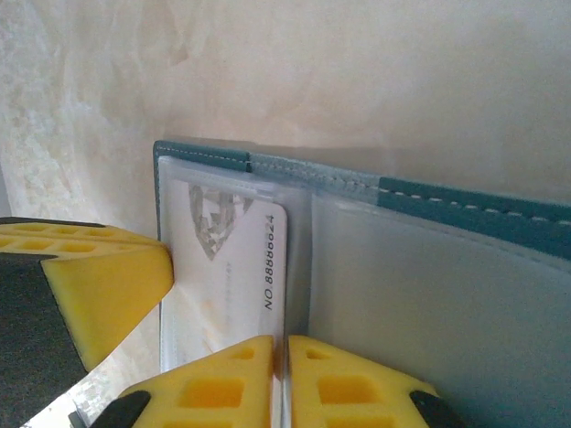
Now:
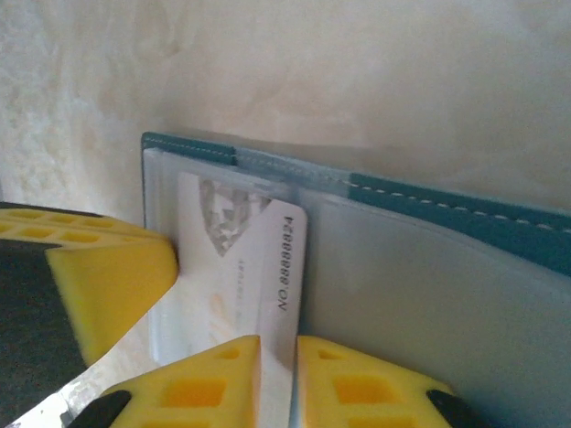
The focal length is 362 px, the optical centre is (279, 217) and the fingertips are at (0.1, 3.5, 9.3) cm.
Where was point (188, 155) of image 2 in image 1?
[201, 163]
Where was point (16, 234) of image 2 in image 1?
[15, 247]
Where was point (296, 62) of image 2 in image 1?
[317, 75]
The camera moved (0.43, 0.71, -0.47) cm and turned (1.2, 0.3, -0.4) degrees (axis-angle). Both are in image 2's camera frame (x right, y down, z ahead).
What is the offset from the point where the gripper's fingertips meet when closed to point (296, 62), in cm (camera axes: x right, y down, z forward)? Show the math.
In image 1: (317, 75)
Lens distortion: small
With the camera's turn undone = (317, 75) rotated by (-1.2, -0.3, 0.4) degrees = (316, 84)
Parallax in y = 84 - 62 = 22 px
Pixels from centre = 84 - 217 = -133 px
Depth = (focal length * move down - pixels from centre * move ahead) / parallax = (362 * 0.71 - (-133) * (-0.47)) / 22 = (257.02 - 62.51) / 22 = 194.51 / 22 = 8.8 cm
Right of the camera = (x - centre x) * depth / focal length = (296 - 279) * 8.8 / 362 = 0.4 cm
Down from the camera = (y - centre y) * depth / focal length = (62 - 217) * 8.8 / 362 = -3.8 cm
From the fingertips = (right, down, depth) - fingertips = (0.4, -3.8, 8.8) - (0.1, 3.5, 9.3) = (0.3, -7.3, -0.5) cm
Between the fingers? no
